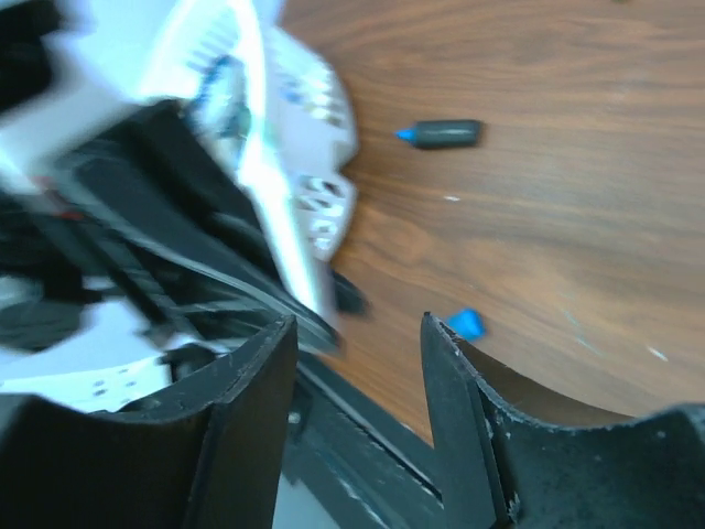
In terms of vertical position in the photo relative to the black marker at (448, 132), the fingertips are further down.
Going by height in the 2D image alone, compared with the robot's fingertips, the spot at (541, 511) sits lower.
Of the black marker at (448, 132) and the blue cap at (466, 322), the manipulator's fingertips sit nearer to the blue cap.
